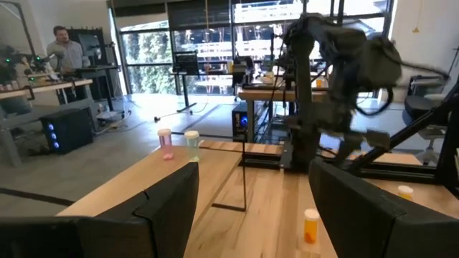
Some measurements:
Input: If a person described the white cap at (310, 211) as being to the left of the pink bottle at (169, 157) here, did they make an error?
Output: yes
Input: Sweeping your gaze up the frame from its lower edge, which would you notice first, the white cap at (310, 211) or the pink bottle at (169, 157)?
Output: the white cap
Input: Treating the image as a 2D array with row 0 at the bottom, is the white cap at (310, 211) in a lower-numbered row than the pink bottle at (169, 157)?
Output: yes
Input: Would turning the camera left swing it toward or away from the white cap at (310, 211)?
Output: away from
